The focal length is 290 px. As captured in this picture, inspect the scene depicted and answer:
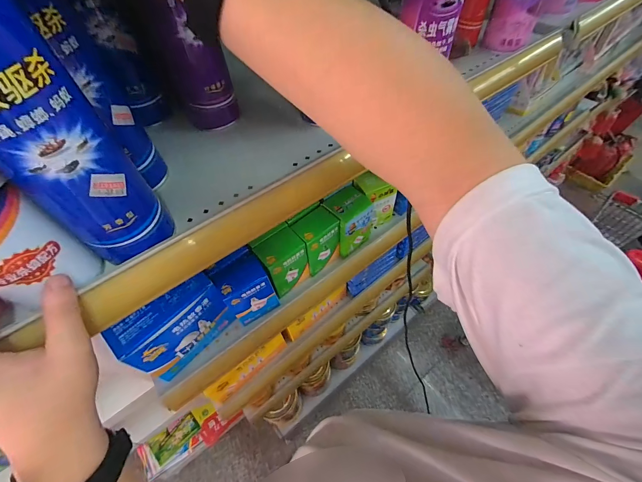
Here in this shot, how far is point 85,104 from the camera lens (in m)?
0.19

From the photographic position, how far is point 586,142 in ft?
6.39

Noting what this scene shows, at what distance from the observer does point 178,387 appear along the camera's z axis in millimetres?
429

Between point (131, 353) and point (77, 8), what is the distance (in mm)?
360

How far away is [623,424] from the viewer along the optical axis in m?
0.15

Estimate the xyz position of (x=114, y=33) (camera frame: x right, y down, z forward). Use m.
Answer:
(-0.222, -0.223, 0.312)

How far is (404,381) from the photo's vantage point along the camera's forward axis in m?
1.44

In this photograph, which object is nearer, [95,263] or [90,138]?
[90,138]

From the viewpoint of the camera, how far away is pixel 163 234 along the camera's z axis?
0.868 feet

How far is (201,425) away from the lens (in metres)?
1.26

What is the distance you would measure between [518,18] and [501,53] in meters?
0.05

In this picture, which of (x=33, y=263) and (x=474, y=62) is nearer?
(x=33, y=263)

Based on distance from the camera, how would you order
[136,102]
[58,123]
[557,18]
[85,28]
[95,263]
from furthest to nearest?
[557,18], [136,102], [85,28], [95,263], [58,123]

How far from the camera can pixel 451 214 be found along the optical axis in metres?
0.20

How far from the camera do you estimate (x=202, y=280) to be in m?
0.39

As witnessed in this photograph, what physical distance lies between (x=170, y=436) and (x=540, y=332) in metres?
1.49

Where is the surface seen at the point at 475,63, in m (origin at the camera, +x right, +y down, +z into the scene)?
(0.243, -0.279, 0.457)

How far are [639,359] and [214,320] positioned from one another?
428mm

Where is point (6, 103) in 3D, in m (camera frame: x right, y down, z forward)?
(-0.157, -0.069, 0.145)

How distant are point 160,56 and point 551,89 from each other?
0.96 m

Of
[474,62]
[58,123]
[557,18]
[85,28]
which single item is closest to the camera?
[58,123]

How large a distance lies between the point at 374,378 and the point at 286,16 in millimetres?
1565

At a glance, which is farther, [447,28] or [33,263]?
[447,28]
